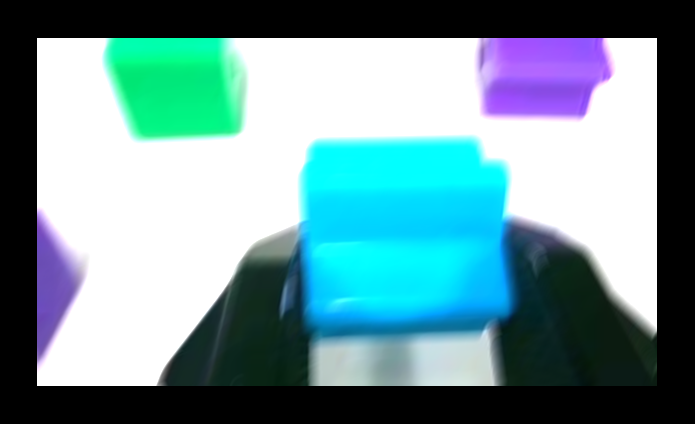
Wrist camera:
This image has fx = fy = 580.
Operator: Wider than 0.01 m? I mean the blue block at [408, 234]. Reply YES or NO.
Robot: YES
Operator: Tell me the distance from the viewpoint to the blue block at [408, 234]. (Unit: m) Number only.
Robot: 0.085
